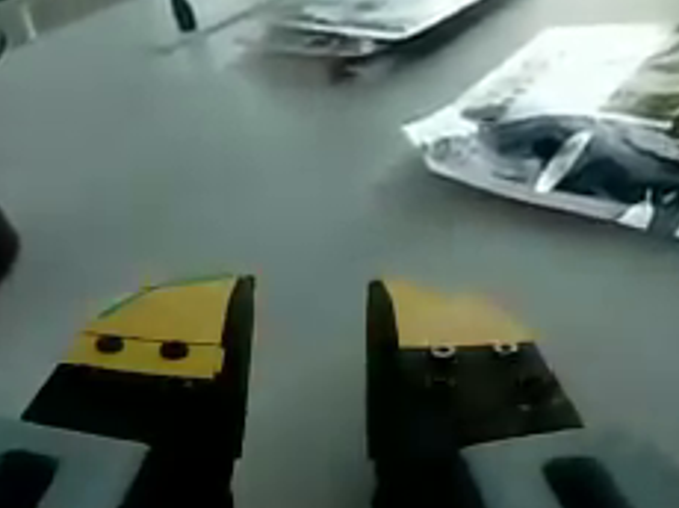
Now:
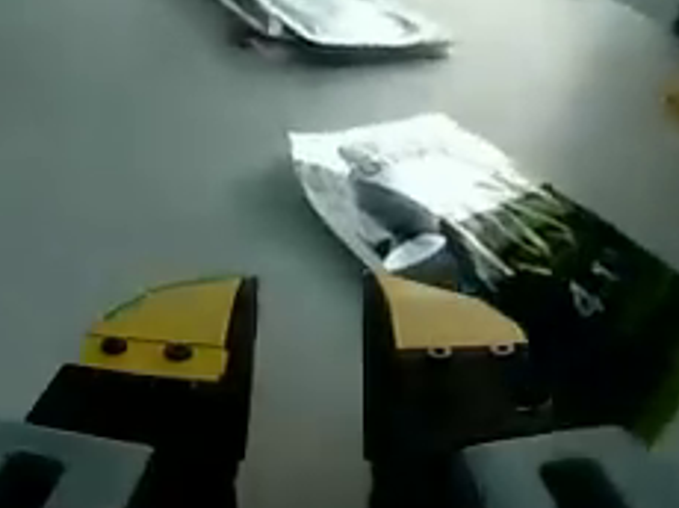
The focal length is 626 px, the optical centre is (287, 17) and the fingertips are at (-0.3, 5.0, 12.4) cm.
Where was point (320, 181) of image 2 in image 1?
[448, 150]
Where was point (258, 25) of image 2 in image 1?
[351, 53]
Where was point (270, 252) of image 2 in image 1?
[430, 231]
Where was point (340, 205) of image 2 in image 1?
[471, 160]
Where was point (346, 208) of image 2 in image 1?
[477, 160]
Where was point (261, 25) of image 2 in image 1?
[353, 51]
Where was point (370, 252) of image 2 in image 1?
[514, 185]
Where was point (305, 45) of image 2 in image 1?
[402, 45]
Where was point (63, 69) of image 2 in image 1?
[196, 186]
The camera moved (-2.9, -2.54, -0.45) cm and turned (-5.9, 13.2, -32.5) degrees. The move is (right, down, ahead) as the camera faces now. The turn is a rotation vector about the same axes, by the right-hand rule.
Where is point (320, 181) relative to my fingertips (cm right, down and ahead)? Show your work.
In image 1: (448, 150)
Lens distortion: small
With the camera's turn undone = (448, 150) rotated by (5.9, -13.2, 32.5) degrees = (231, 109)
Disparity in x = 231 - 320 = -89 px
Pixels from centre = 231 - 287 = -56 px
Depth = (focal length × move right - pixels from centre × move ahead) / disparity = (626 × (-2.9) - (-56) × (-0.45)) / (-89) = (-1815.4 - 25.2) / (-89) = -1840.6 / (-89) = 20.7 cm
Right of the camera ≈ 1.1 cm
Down from the camera ≈ 5.6 cm
Offset = (right, down, depth) - fingertips = (1.1, 5.6, 20.7) - (-0.3, 5.0, 12.4) = (1.4, 0.6, 8.3) cm
Between the fingers? no
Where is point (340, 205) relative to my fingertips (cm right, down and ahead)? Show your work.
In image 1: (471, 160)
Lens distortion: small
With the camera's turn undone = (471, 160) rotated by (5.9, -13.2, 32.5) degrees = (245, 127)
Disparity in x = 245 - 340 = -95 px
Pixels from centre = 245 - 287 = -42 px
Depth = (focal length × move right - pixels from centre × move ahead) / disparity = (626 × (-2.9) - (-42) × (-0.45)) / (-95) = (-1815.4 - 18.9) / (-95) = -1834.3 / (-95) = 19.3 cm
Right of the camera ≈ 1.7 cm
Down from the camera ≈ 6.0 cm
Offset = (right, down, depth) - fingertips = (1.7, 6.0, 19.3) - (-0.3, 5.0, 12.4) = (2.0, 1.0, 6.9) cm
Between the fingers? no
